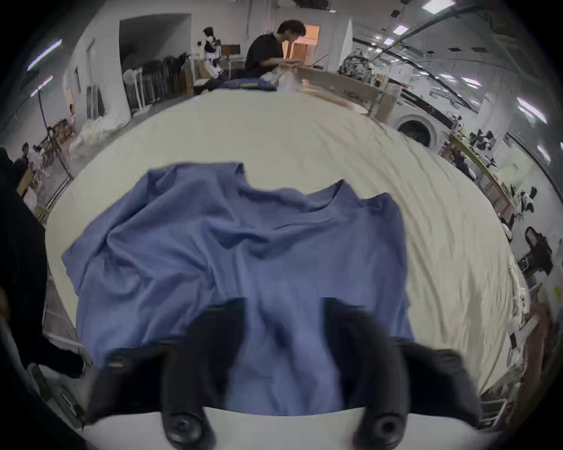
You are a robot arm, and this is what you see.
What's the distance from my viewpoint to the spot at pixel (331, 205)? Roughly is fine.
Approximately 23 cm
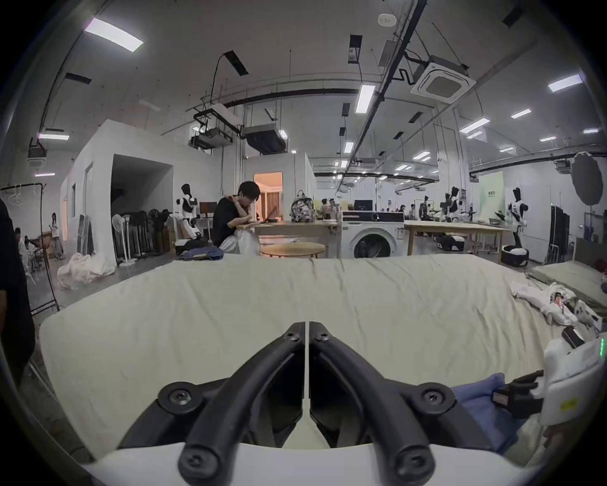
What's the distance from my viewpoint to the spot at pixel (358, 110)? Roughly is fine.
Approximately 354 cm
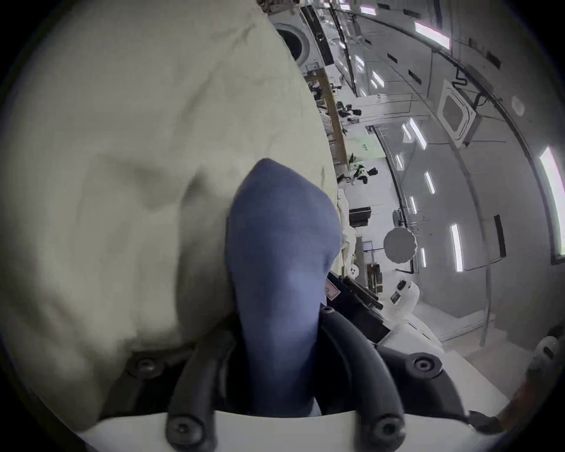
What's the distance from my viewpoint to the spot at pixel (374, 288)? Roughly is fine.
Approximately 794 cm
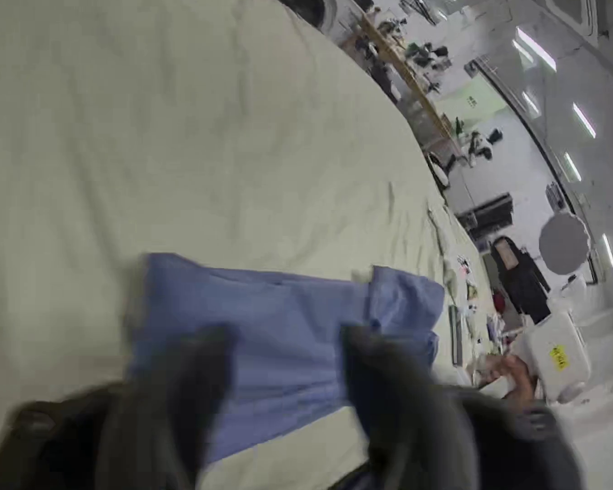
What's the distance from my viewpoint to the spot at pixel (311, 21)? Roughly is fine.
Approximately 108 cm
